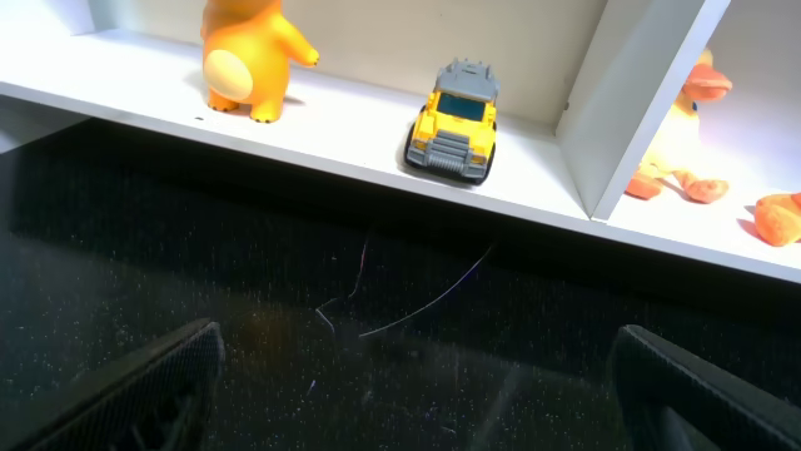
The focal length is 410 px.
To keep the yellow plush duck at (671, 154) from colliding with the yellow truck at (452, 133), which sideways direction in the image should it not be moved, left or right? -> Left
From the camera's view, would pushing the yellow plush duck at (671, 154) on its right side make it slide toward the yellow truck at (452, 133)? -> Yes
